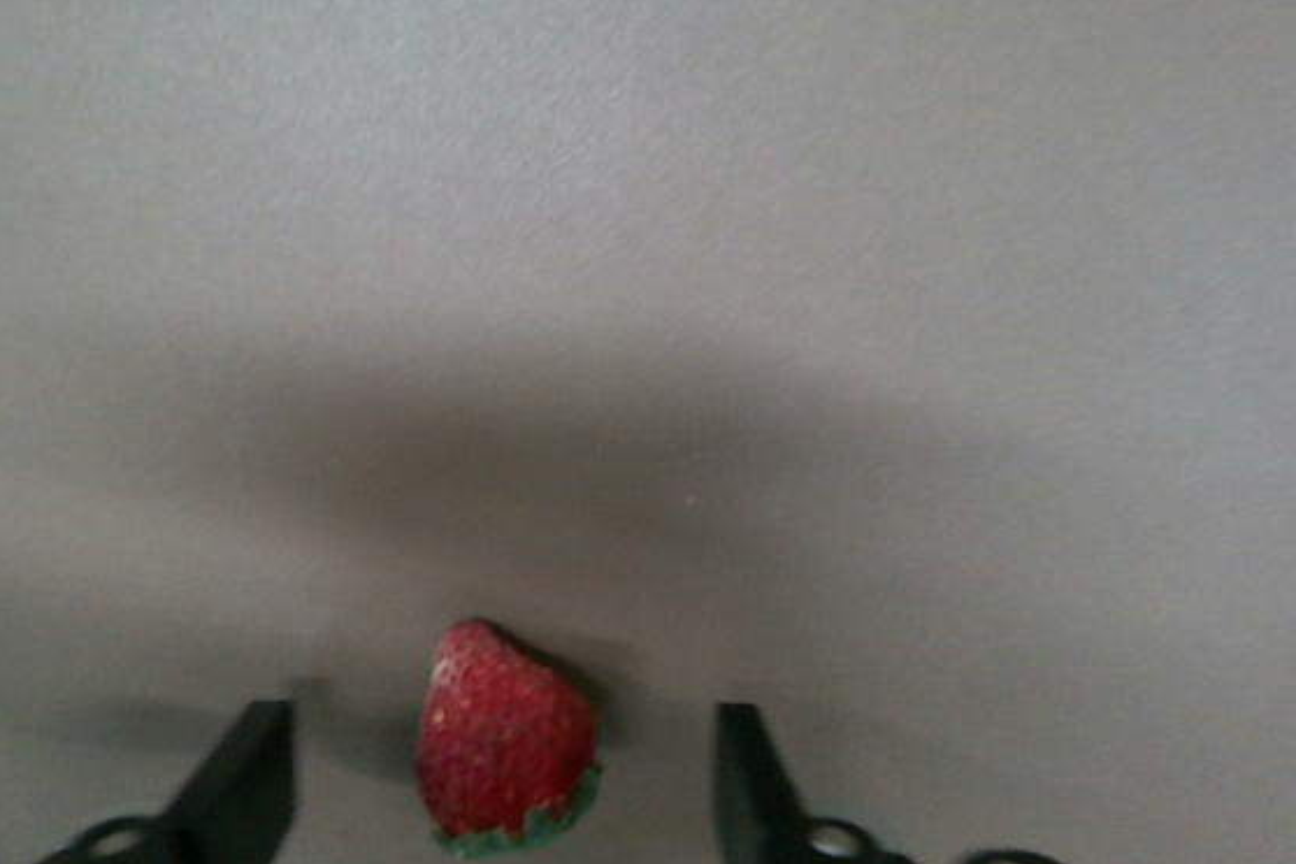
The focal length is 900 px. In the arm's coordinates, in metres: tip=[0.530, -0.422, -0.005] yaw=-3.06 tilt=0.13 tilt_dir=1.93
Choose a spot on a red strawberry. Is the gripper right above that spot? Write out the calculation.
Red strawberry: pixel (509, 772)
Where the gripper would land: (503, 738)
Error right in the image ≈ 0.003 m
Error up in the image ≈ 0.007 m, after correcting for the viewing angle (in raw pixels, the point is below the landing spot)
Image right, in the arm's axes = (cos(yaw), sin(yaw)) = (cos(-3.06), sin(-3.06)) = (-0.997, -0.082)
Image up, in the arm's axes = (-sin(yaw), cos(yaw)) = (0.082, -0.997)
Move = error right × image right + error up × image up = 0.003 × (-0.997, -0.082) + 0.007 × (0.082, -0.997) = (-0.002, -0.007) m
Goal = tip + move = (0.530, -0.422) + (-0.002, -0.007) = (0.528, -0.429) m
Distance to move = √((-0.002)² + (-0.007)²) = 0.007 m
Lined up (within 0.02 m)? 0.007 < 0.02, so yes
